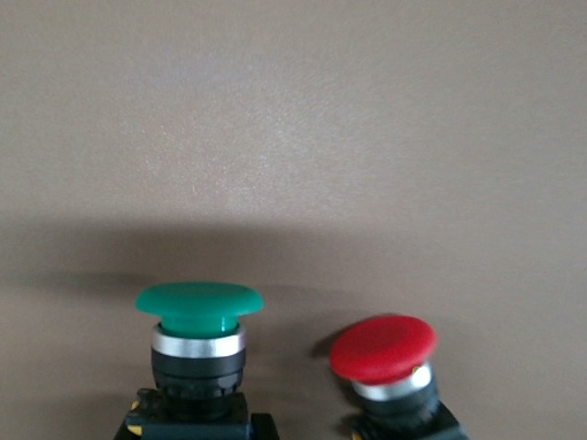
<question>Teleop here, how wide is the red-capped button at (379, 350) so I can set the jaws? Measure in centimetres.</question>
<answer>That'd be about 4 cm.</answer>
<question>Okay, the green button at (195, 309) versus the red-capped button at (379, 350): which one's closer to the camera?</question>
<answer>It's the green button.</answer>
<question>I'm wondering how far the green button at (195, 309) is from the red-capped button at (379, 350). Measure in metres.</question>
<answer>It's about 0.07 m.</answer>
